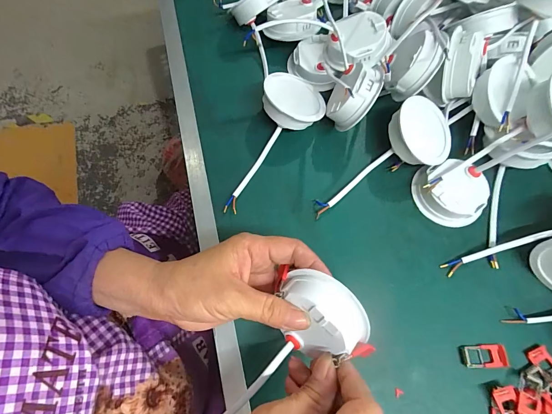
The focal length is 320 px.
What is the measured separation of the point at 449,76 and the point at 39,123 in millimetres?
1418

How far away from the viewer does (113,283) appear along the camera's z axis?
9.47 inches

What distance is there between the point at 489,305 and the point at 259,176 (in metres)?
0.25

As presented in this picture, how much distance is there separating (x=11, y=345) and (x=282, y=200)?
0.802 ft

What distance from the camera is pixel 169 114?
126.1 centimetres

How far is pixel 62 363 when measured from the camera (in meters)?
0.20

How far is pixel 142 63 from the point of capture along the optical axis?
1.41 m

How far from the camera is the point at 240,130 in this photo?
14.49 inches

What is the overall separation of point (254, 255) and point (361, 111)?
184 millimetres

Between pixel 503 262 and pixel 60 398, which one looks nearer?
pixel 60 398

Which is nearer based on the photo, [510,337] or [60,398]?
[60,398]

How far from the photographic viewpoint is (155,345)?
0.33 metres

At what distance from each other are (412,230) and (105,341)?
1.023 ft

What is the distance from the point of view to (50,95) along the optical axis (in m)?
1.24

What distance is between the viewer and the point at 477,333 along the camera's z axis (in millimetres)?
307

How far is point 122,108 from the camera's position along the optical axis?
4.130ft

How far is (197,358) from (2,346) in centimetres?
24.3

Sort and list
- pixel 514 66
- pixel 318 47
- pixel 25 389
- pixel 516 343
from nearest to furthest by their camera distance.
pixel 25 389
pixel 516 343
pixel 514 66
pixel 318 47

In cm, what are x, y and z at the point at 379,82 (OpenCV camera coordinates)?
(9.8, -12.0, 31.9)

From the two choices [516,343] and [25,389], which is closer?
[25,389]

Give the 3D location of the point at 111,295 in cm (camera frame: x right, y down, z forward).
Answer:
(-13.1, 7.0, 24.5)

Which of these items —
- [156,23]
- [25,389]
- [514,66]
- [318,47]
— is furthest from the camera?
[156,23]

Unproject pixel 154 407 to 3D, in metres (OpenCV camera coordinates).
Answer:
(-0.108, 0.176, 0.275)
